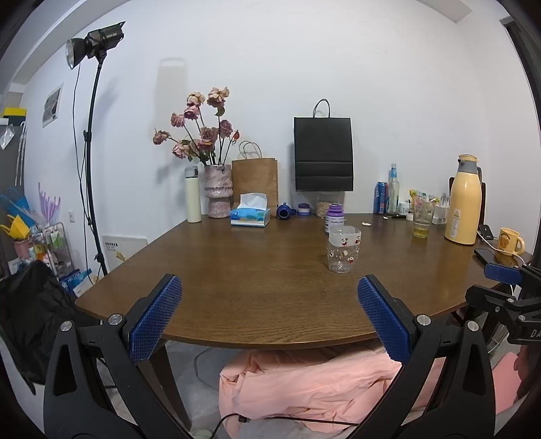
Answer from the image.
The spot at (293,312) sits 30.0 cm from the camera.
The spot at (379,249) sits 53.7 cm from the camera.
The spot at (114,261) sits 112.1 cm from the camera.
The spot at (110,240) sits 108.6 cm from the camera.
The spot at (334,302) sits 32.1 cm from the camera.
The spot at (397,142) sits 92.0 cm from the camera.
The picture puts the spot at (376,259) at a depth of 47.2 cm.
The 3D distance between the spot at (293,312) and the spot at (110,240) comes to 134.9 cm.
